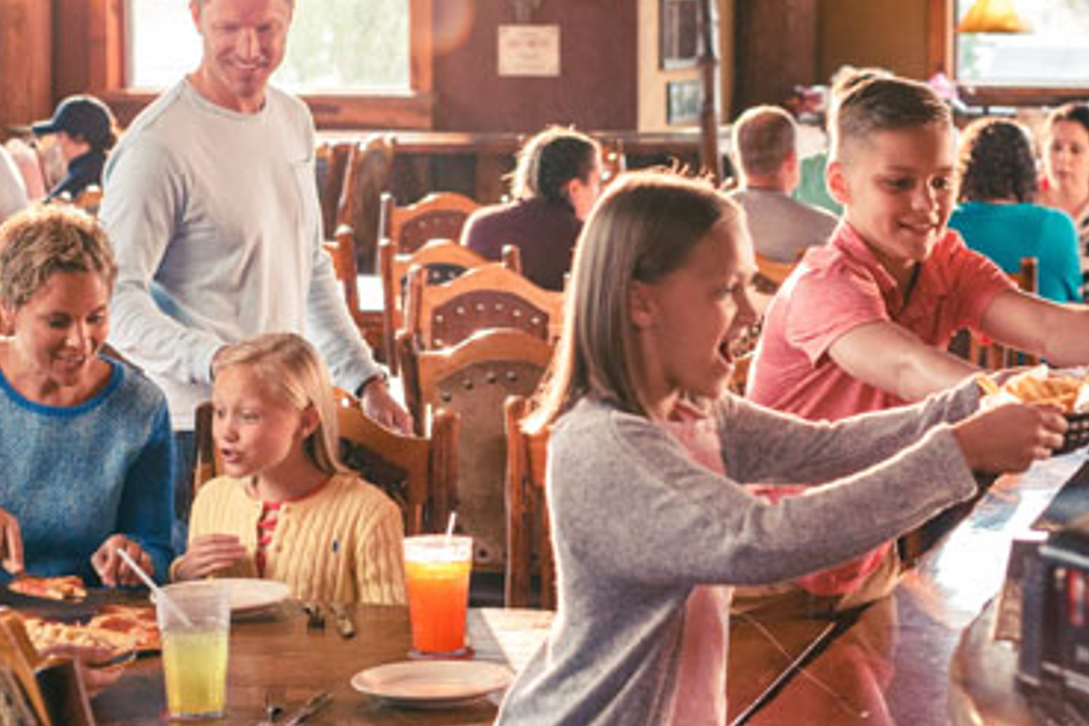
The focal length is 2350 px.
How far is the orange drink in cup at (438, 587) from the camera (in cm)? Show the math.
Opposite edges: (439, 533), (439, 657)
Physical size ≈ 15.9 cm
Size in the image = 657 − 533 = 124 px
Distance from the camera = focal length × physical size / size in the image = 2350 × 15.9 / 124 = 301.3 cm
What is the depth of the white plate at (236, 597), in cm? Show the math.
Opposite edges: (164, 591), (290, 591)
Physical size ≈ 17.4 cm
Size in the image = 290 − 164 = 126 px
Distance from the camera = focal length × physical size / size in the image = 2350 × 17.4 / 126 = 324.5 cm
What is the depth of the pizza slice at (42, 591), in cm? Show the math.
Opposite edges: (8, 584), (87, 592)
Physical size ≈ 11.3 cm
Size in the image = √((87 − 8)² + (592 − 584)²) = 79 px
Distance from the camera = focal length × physical size / size in the image = 2350 × 11.3 / 79 = 336.1 cm
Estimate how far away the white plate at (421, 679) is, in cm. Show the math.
Opposite edges: (350, 683), (512, 679)
Physical size ≈ 19.9 cm
Size in the image = √((512 − 350)² + (683 − 679)²) = 162 px
Distance from the camera = focal length × physical size / size in the image = 2350 × 19.9 / 162 = 288.7 cm
